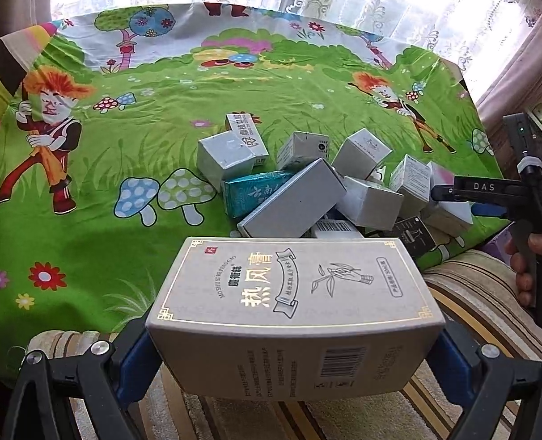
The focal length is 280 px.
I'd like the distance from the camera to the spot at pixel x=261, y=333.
Approximately 7.7 cm
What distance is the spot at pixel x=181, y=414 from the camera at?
Approximately 10.7 cm
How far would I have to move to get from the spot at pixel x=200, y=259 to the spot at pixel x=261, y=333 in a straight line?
Approximately 4.4 cm
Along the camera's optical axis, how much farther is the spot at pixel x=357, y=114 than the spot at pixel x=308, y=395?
Approximately 32.0 cm
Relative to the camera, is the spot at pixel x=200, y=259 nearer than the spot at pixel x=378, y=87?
Yes
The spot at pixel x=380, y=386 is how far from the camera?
Approximately 9.1 cm
